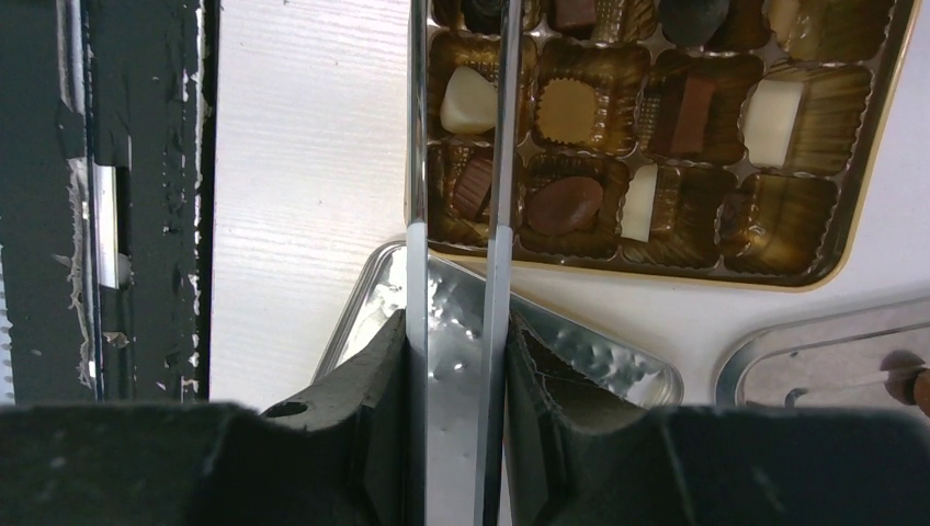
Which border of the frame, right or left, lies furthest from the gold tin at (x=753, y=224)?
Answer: left
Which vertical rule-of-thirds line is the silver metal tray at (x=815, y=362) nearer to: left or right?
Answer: right
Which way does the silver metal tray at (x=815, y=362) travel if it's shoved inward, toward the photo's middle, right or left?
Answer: left
